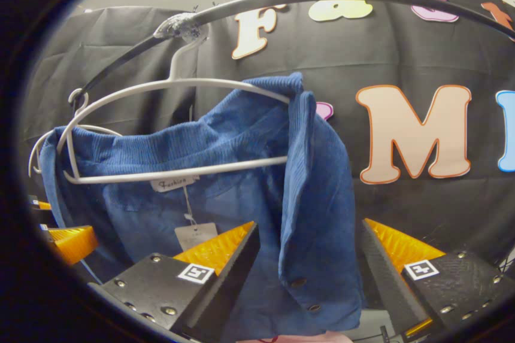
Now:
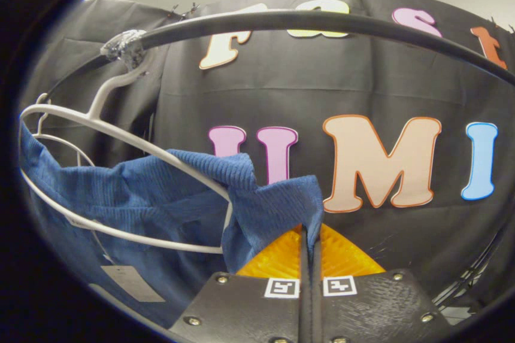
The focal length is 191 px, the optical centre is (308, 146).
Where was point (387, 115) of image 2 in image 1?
[416, 86]
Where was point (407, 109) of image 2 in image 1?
[435, 78]
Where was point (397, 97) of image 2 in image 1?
[424, 68]
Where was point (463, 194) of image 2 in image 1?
[500, 165]
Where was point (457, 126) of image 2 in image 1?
[486, 94]
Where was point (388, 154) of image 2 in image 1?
[422, 121]
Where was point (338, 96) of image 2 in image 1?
[367, 70]
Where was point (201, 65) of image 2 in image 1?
[233, 56]
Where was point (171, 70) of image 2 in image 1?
[205, 64]
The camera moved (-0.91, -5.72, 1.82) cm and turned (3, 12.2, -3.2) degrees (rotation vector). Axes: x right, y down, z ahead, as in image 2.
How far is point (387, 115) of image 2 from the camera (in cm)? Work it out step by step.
Match in image 1: (416, 86)
Lens distortion: too large to triangulate
Estimated depth ≈ 50.0 cm
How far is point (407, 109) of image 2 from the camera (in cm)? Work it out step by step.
Match in image 1: (435, 78)
Lens distortion: too large to triangulate
Estimated depth ≈ 49.3 cm
